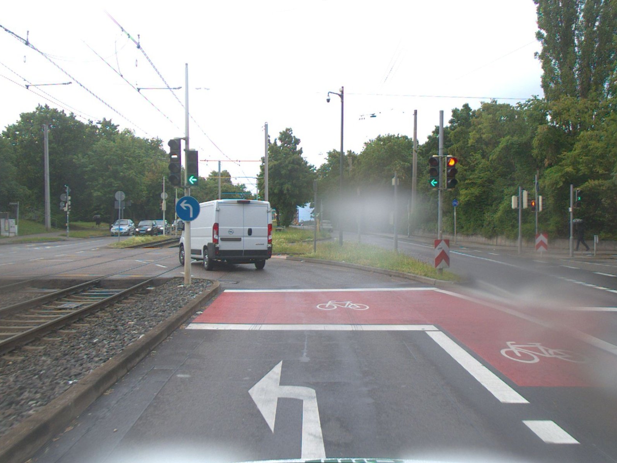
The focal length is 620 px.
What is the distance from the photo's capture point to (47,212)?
62.8 metres

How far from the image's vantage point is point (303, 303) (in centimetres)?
1206

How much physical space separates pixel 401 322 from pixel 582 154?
30134 millimetres

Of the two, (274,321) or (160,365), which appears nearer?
(160,365)

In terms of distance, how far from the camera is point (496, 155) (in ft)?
133

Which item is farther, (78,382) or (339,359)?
(339,359)

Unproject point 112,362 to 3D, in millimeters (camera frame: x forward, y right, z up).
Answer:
(6356, -1984, -1258)

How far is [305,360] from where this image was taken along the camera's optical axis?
282 inches

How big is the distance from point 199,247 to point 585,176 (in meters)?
26.1

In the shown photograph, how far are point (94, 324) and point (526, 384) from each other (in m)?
7.07

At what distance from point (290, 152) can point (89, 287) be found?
56520mm

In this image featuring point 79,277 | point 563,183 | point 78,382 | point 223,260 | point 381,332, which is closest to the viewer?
point 78,382

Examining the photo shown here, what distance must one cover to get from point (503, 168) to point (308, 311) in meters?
36.3

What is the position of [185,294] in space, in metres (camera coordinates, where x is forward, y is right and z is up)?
(13.03, -2.55, -1.25)

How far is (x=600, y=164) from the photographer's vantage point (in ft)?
115

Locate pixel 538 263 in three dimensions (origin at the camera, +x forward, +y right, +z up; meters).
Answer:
(23.89, 8.88, -1.17)

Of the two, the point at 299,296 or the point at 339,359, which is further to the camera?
the point at 299,296

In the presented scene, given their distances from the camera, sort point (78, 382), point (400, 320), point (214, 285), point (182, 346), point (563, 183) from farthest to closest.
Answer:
point (563, 183)
point (214, 285)
point (400, 320)
point (182, 346)
point (78, 382)

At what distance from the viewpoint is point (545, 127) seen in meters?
37.6

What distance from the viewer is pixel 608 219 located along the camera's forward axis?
36881mm

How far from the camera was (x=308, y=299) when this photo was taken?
12.6m

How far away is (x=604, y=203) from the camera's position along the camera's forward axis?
37.3m

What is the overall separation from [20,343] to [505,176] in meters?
41.1
